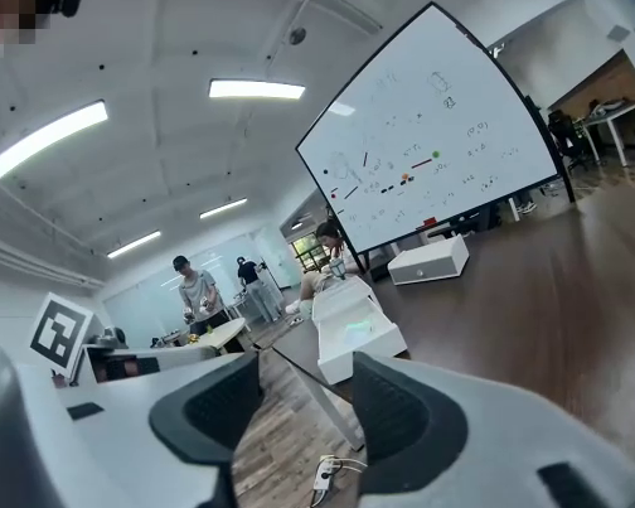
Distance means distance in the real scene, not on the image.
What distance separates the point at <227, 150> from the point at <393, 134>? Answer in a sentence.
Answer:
The distance of the point at <227, 150> from the point at <393, 134> is about 4.148 metres.
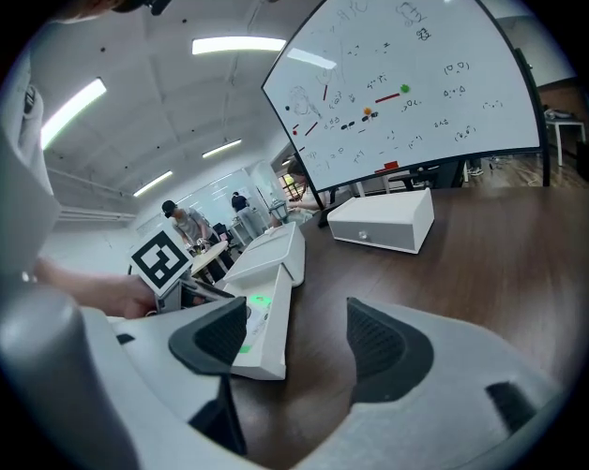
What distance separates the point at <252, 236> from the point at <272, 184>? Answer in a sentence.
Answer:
The distance of the point at <252, 236> from the point at <272, 184> is about 2.315 metres.
